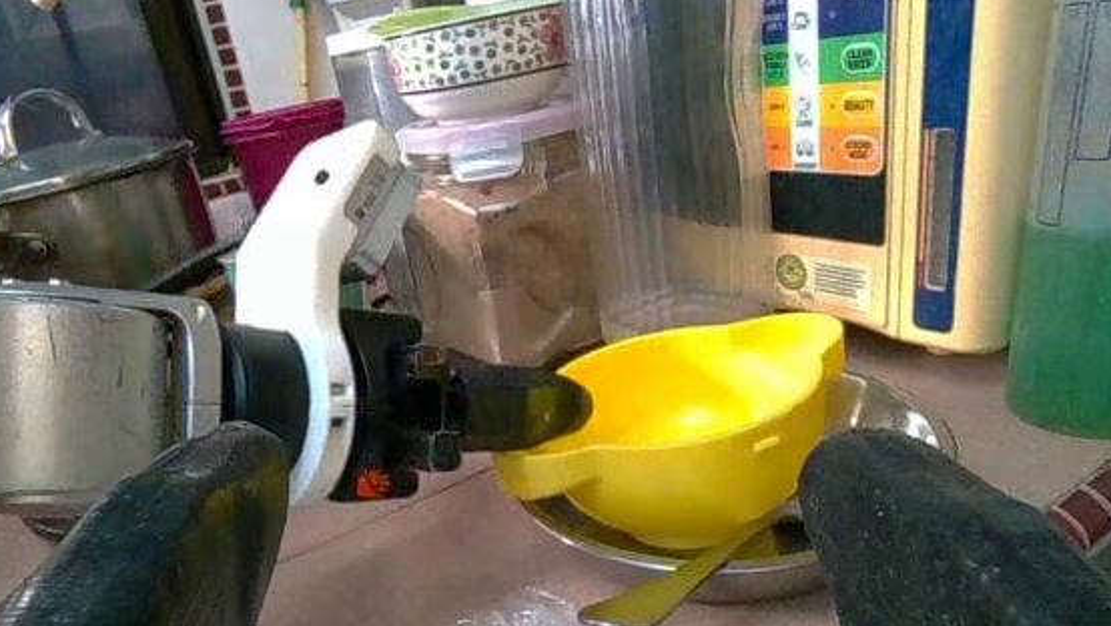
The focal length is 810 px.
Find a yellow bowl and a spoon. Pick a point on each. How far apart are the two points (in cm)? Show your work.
Yellow bowl: at (741, 392), depth ≈ 32.9 cm
Spoon: at (634, 612), depth ≈ 21.0 cm
Difference across the image ≈ 9.1 cm
Depth difference = 32.9 - 21.0 = 11.9 cm
Distance = √(difference across the image² + depth difference²) = √(9.1² + 11.9²) = 15.0 cm
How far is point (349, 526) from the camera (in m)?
0.365
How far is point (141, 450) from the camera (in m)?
0.195
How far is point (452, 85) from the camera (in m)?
0.408
